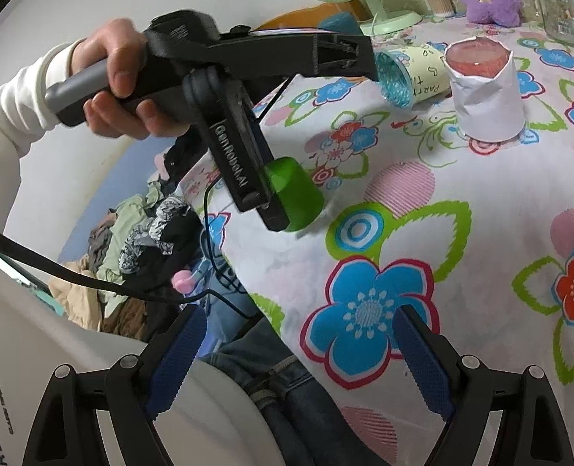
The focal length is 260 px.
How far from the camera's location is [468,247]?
0.135 metres

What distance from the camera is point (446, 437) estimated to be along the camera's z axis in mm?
37

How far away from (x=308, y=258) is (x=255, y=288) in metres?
0.054

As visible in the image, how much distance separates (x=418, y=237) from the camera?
161mm

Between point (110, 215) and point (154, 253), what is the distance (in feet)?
1.614

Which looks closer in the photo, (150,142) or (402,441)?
(402,441)

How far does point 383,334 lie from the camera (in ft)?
0.456

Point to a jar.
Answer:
(558, 7)

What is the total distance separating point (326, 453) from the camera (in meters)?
0.210

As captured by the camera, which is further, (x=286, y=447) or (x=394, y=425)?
(x=286, y=447)

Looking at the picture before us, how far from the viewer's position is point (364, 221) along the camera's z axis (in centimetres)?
19.5

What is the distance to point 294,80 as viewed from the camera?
498 mm

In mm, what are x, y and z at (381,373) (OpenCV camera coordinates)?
(53, 81, 126)

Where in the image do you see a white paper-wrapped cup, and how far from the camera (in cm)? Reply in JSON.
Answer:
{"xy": [487, 88], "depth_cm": 12.0}

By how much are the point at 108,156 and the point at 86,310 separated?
81.4 cm

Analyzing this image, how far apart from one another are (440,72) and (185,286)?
2.815ft

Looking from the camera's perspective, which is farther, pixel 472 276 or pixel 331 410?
pixel 331 410

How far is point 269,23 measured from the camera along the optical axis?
811mm

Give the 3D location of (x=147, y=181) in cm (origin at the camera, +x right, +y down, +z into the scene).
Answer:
(-79.6, -29.6, 130.9)
